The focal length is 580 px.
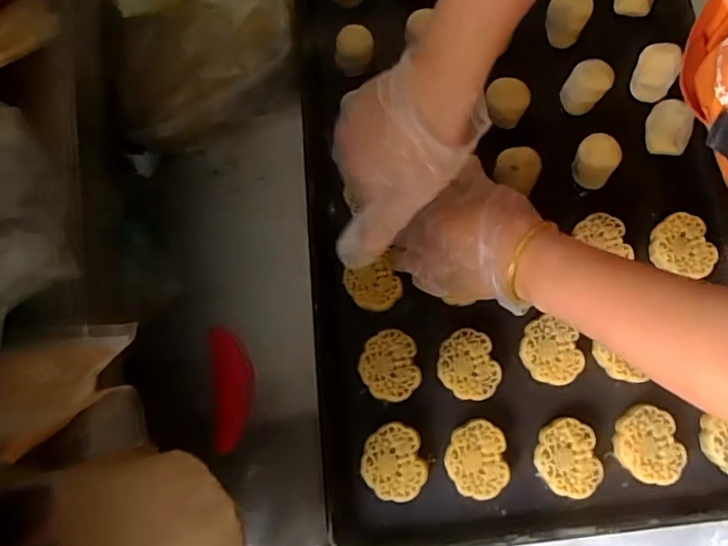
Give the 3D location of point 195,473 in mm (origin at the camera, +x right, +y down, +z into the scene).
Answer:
(-73, 87, 281)

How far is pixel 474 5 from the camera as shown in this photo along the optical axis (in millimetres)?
323

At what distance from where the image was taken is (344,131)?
0.405m

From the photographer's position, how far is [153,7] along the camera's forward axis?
584mm

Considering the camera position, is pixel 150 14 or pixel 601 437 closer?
pixel 601 437

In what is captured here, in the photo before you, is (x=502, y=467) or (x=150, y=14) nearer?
(x=502, y=467)

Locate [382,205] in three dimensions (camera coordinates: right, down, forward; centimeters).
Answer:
(1.4, -4.8, 39.4)

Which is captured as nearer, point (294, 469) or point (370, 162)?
point (370, 162)

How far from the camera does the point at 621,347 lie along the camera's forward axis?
0.356 m

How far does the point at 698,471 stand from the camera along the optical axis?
18.89 inches

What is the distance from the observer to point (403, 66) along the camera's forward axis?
0.374 meters

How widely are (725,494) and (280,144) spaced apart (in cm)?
54.3

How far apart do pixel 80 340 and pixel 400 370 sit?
24.4cm

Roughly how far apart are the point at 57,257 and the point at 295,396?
1.015ft

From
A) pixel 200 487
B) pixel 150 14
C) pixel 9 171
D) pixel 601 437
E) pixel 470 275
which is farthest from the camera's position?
pixel 150 14

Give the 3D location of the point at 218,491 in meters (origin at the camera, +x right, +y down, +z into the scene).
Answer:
(-0.062, 0.095, 0.281)

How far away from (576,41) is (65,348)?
0.517 meters

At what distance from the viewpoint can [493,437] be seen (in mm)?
495

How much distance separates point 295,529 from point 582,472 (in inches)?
10.68

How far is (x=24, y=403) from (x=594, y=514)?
0.412 metres

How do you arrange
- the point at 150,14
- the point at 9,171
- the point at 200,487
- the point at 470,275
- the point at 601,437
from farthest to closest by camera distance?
the point at 150,14 → the point at 601,437 → the point at 470,275 → the point at 9,171 → the point at 200,487

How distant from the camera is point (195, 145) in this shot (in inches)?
25.57

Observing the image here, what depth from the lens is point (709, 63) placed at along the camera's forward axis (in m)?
0.420
